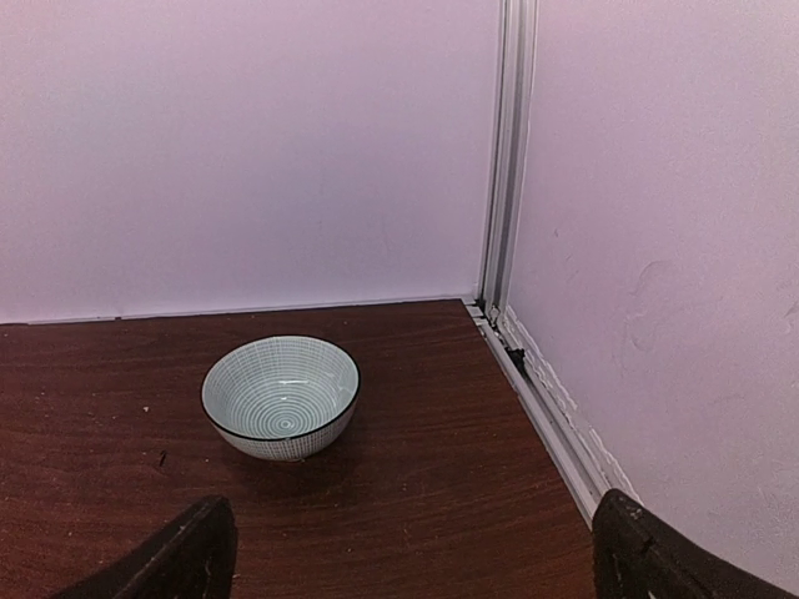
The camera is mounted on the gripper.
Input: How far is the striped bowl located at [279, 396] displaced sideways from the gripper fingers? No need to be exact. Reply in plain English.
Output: Should be 0.10 meters left.
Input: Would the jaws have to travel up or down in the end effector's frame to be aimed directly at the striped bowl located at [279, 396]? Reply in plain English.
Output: Move down.
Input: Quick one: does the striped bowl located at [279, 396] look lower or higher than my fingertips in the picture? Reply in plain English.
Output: The striped bowl located at [279, 396] is higher in the picture.
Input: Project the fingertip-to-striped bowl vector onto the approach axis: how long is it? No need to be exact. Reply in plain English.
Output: Roughly 0.19 meters ahead of the tips.
